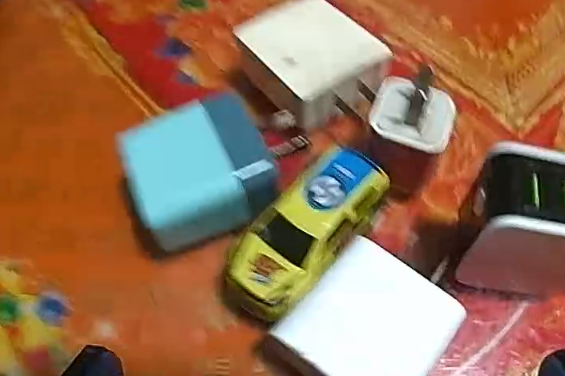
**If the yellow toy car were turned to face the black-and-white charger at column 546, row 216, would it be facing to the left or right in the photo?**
right

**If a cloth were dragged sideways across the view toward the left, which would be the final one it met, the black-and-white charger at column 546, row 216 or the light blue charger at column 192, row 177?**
the light blue charger

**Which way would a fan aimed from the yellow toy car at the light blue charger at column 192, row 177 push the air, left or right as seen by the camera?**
left

